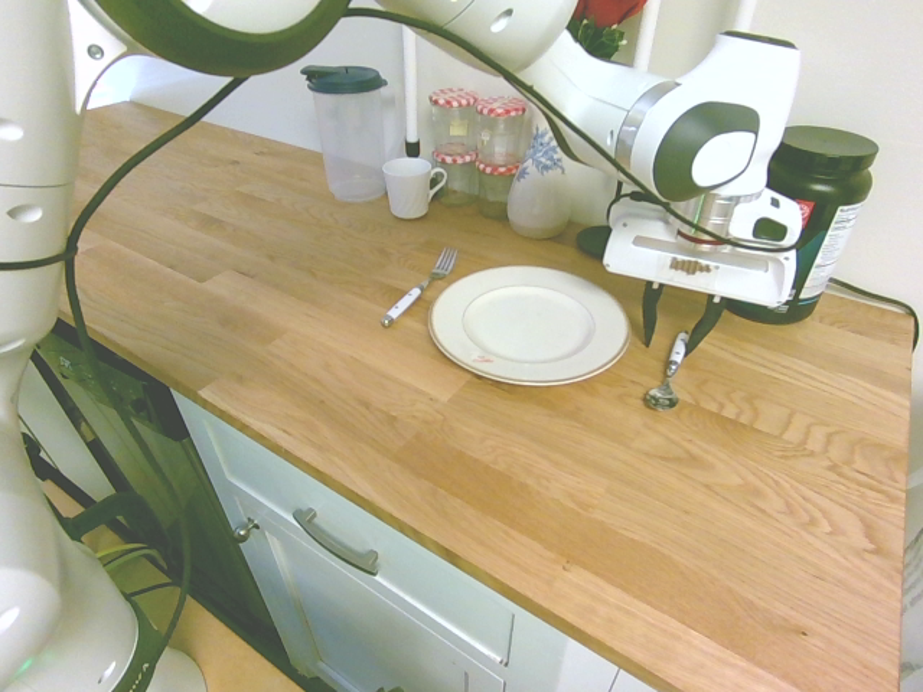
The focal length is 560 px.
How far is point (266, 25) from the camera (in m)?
0.202
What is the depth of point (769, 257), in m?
0.569
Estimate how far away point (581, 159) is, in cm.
54.9
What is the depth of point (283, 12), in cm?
20.1
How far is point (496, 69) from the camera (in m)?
0.358
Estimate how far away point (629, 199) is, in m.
0.612
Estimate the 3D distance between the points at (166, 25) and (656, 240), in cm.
52.5
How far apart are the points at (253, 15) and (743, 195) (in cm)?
47.7
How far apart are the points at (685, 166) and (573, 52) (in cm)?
14.0
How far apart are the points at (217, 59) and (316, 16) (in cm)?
4.0
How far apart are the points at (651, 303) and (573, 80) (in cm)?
27.8
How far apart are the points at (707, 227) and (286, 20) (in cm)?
46.4
